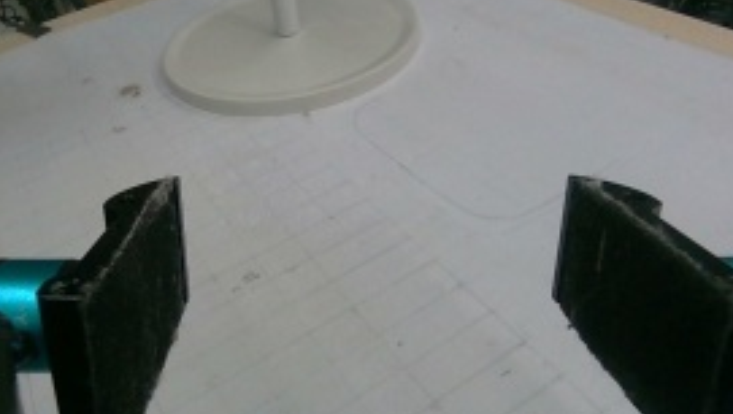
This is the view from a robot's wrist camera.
**Question:** At what distance from the camera does pixel (x=104, y=385) appear? A rough figure will do. Don't use digits.
**Answer:** Three inches

**Question:** Estimate how far from the lens pixel (x=618, y=106) is. A rough figure will do. Don't use digits.
**Answer:** Fifteen inches

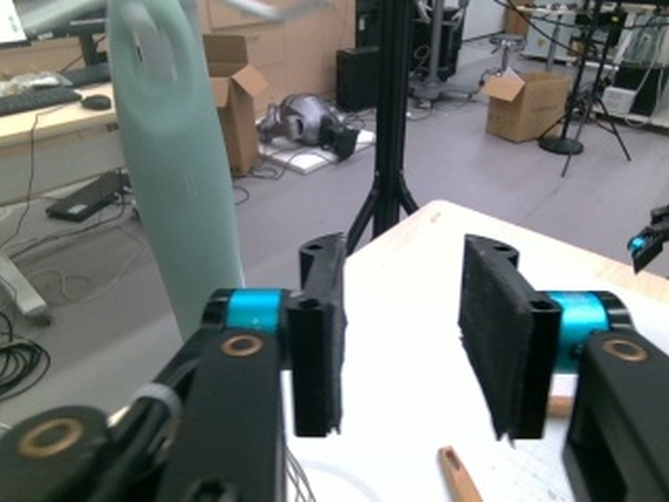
**Question:** At what distance from the camera does pixel (x=517, y=137) appear? A rough figure will do. Don't use digits.
**Answer:** One hundred fifteen inches

**Question:** Estimate how far from the lens pixel (x=287, y=214) is. A rough figure will do. Don't use digits.
**Answer:** Eighty-six inches

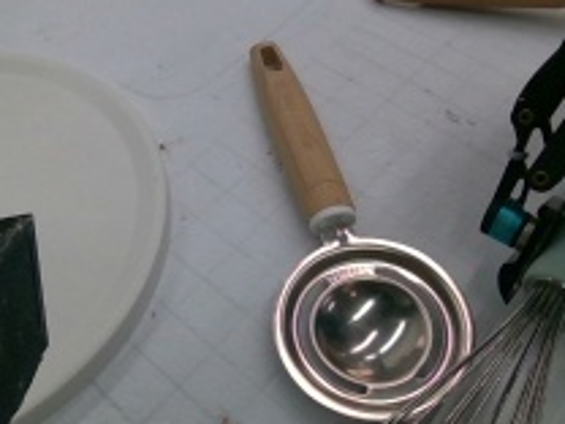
**Question:** At what distance from the camera does pixel (x=514, y=153) appear? A rough figure will do. Don't use digits.
**Answer:** Nine inches

**Question:** Estimate how far from the lens pixel (x=351, y=72) is. A rough figure will do. Don't use digits.
**Answer:** Thirteen inches

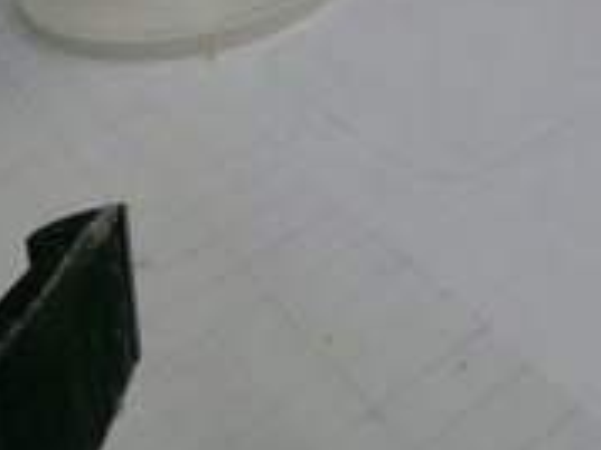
**Question:** At what distance from the camera does pixel (x=491, y=85) appear? A rough figure will do. Don't use digits.
**Answer:** Thirteen inches

**Question:** Estimate how far from the lens pixel (x=471, y=129) is. A rough figure will do. Don't use digits.
**Answer:** Twelve inches

